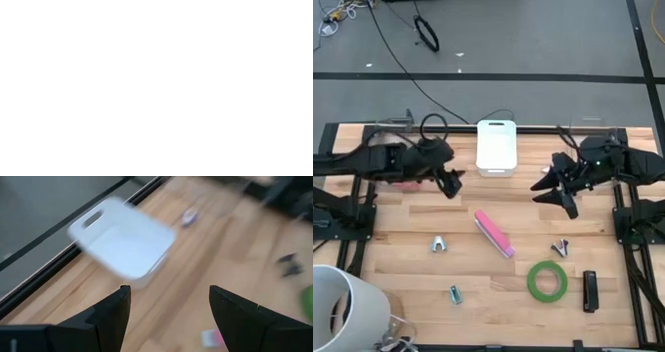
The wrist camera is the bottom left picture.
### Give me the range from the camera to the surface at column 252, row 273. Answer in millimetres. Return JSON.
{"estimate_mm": 390}

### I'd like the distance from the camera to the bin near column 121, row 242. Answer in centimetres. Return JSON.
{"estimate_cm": 41.4}

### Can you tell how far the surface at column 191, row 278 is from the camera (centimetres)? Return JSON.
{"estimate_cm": 37.6}

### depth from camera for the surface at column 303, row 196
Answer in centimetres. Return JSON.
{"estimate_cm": 46.0}

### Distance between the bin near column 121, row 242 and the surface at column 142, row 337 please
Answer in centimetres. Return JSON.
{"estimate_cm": 23.3}

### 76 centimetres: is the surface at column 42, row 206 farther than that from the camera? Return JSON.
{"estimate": true}

